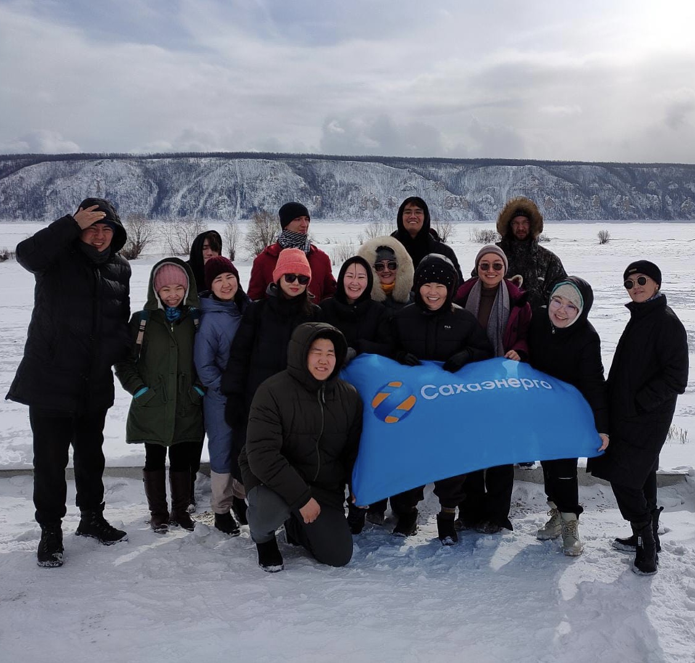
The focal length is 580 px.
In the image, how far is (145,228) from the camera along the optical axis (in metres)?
27.1

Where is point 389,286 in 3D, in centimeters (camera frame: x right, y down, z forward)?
(29, -31, 399)

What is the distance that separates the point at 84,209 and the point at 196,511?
87.6 inches

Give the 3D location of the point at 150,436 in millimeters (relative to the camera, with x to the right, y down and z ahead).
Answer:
(-1196, 638, 3540)

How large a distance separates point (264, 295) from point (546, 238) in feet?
106

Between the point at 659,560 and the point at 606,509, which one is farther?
the point at 606,509

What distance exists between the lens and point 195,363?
3.63 metres

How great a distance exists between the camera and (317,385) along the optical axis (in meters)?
3.10

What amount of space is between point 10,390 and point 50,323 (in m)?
0.42

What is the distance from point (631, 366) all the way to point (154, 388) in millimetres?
2742

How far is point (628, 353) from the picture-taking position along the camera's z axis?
10.4 feet

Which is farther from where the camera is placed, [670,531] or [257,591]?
[670,531]

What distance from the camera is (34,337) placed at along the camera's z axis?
10.5 feet

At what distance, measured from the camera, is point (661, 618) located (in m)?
2.65

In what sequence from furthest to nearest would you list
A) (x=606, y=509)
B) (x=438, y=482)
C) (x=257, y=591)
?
1. (x=606, y=509)
2. (x=438, y=482)
3. (x=257, y=591)

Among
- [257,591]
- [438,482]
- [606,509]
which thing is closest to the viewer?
[257,591]

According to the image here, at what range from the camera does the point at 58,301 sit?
3.19 metres

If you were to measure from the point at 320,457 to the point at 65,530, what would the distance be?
174 cm

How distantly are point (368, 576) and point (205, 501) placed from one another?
177cm

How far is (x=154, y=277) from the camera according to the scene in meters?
3.56

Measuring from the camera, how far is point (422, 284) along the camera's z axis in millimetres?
3452

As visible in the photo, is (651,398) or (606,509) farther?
(606,509)

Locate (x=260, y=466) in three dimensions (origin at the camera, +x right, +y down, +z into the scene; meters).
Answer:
(-0.45, 0.70, 3.01)
